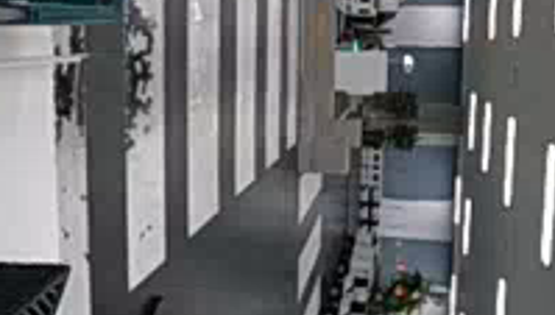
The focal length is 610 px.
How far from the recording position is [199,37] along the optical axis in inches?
130.53

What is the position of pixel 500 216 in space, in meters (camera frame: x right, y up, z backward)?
(3.332, -0.863, -9.062)

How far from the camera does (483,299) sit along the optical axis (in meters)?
9.95

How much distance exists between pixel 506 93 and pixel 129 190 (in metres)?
7.55

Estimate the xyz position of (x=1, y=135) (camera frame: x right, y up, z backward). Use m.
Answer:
(-0.261, 0.022, -0.575)

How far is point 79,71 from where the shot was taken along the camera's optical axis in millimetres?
2116

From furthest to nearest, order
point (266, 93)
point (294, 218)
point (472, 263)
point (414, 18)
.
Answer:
1. point (414, 18)
2. point (472, 263)
3. point (294, 218)
4. point (266, 93)

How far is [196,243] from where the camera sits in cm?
350.0

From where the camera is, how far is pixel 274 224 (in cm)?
568.6

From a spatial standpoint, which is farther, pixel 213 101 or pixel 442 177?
pixel 442 177

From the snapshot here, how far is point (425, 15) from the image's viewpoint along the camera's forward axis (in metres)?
14.20

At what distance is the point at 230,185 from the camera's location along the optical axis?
4.12 metres

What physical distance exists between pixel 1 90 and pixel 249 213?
415.3cm

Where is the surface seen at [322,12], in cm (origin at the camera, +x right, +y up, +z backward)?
(54.5, 177.2, -724.9)

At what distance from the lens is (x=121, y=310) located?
2585 mm

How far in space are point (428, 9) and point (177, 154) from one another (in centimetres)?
1230.8

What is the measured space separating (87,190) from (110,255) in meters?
0.34

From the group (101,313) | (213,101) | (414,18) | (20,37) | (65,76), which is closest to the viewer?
(20,37)

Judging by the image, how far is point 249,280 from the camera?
481.5 cm

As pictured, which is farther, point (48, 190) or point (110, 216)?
point (110, 216)

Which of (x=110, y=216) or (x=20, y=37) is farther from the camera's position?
(x=110, y=216)

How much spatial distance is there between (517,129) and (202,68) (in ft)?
19.50

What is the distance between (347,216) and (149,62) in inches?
435.46
